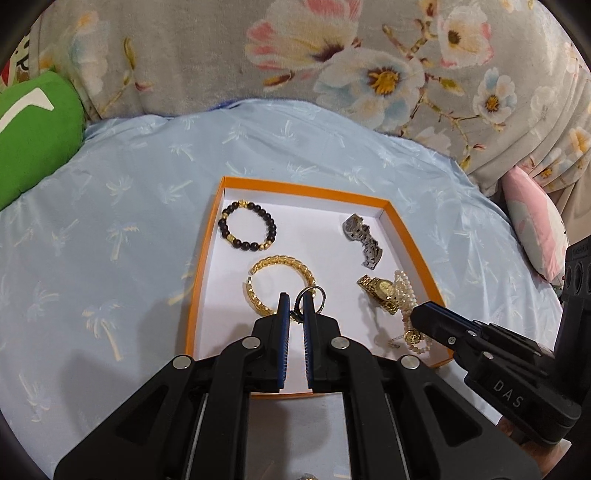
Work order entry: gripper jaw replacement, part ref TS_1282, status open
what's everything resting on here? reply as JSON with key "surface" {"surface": "light blue cloth with a palm tree print"}
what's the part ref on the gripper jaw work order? The part ref is TS_1282.
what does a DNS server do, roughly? turns domain names into IP addresses
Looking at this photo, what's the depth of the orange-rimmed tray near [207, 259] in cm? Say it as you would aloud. Seventeen centimetres
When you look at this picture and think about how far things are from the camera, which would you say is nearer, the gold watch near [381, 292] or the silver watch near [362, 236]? The gold watch
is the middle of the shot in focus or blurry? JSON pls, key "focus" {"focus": "in focus"}
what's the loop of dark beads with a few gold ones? It's a beaded bracelet.
